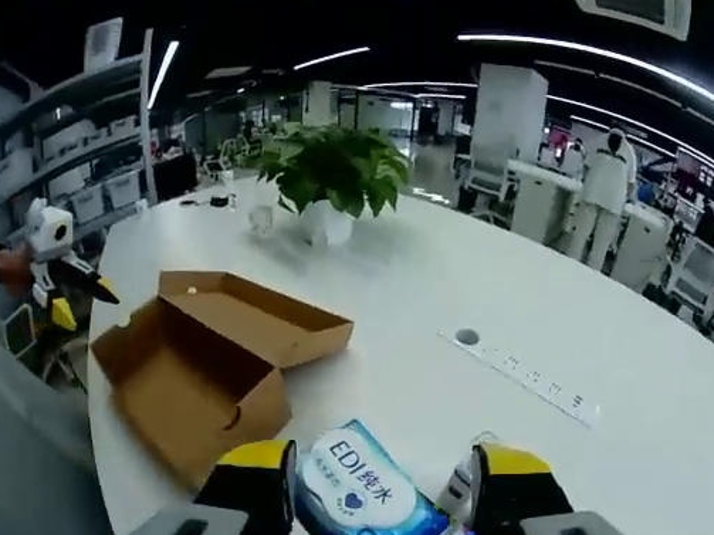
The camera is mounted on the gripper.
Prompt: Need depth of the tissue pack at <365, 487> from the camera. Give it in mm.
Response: 197mm

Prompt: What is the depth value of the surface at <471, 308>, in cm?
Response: 53.7cm

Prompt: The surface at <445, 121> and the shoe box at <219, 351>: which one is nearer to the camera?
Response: the shoe box at <219, 351>

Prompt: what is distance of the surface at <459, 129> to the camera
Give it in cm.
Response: 531.0cm

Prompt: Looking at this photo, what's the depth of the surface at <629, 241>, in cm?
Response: 192.5cm

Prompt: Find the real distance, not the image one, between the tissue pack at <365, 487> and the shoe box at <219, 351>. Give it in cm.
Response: 26.5cm

